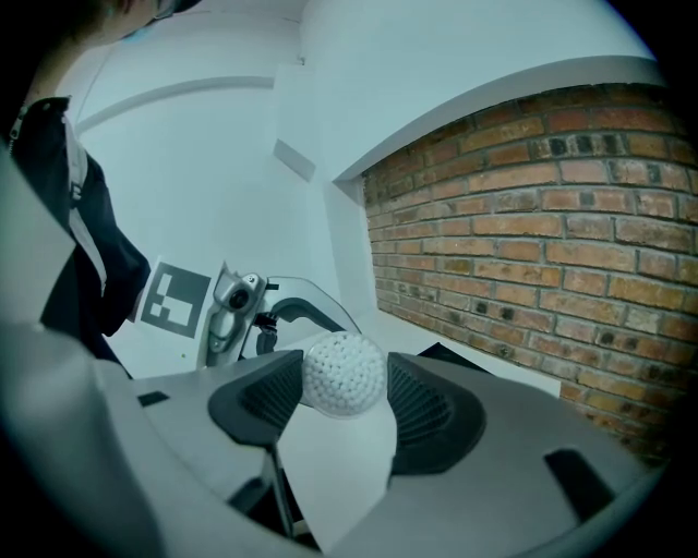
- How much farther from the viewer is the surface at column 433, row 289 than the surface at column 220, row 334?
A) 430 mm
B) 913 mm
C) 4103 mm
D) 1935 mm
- A
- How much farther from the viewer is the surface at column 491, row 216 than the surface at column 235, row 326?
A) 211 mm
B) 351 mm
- A
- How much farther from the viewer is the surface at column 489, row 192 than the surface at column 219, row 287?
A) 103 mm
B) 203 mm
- B
